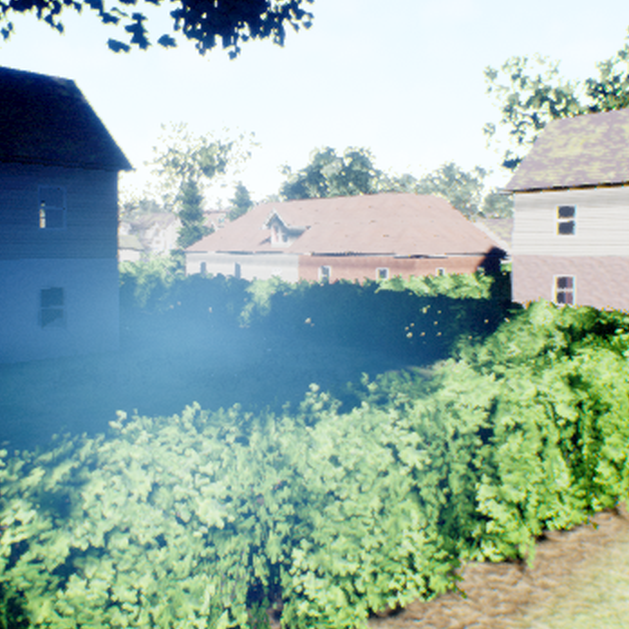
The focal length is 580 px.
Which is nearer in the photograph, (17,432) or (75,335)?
(17,432)

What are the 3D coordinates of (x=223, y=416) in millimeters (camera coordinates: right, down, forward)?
(-1006, 1070, 6190)

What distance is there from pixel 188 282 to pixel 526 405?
25330mm

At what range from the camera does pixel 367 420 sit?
621 centimetres

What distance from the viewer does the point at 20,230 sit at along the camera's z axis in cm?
1816

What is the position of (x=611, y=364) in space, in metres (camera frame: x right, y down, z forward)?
(4.45, 0.70, 9.78)

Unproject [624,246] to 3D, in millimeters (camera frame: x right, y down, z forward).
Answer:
(14098, -3324, 29252)

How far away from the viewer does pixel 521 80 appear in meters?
45.3

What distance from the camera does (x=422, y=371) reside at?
19366mm

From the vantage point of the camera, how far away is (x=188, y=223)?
180 feet

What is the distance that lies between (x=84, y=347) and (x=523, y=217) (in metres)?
23.5

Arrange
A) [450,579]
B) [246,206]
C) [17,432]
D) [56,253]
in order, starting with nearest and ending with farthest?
[450,579] → [17,432] → [56,253] → [246,206]

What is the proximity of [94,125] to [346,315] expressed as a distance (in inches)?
508

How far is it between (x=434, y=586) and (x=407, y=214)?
35842mm

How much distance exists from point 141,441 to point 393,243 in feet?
112

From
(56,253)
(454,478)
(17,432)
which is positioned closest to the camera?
(454,478)

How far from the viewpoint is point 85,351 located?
20376mm

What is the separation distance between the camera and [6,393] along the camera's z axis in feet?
48.4

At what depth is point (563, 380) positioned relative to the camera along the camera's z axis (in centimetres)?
977

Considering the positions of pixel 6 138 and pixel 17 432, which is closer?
pixel 17 432

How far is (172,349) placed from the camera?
71.3ft

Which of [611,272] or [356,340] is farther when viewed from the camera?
[611,272]

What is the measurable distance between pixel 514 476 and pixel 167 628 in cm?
483
